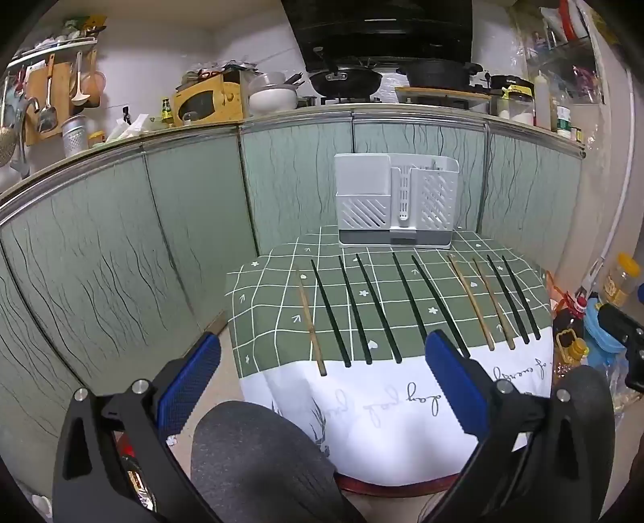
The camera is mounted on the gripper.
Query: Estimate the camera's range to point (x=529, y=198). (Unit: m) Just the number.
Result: 0.601
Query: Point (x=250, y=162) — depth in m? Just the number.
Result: 0.891
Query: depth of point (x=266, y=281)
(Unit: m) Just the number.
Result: 0.412
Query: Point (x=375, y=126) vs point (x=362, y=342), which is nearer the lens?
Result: point (x=362, y=342)
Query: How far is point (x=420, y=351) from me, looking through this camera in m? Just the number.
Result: 0.268
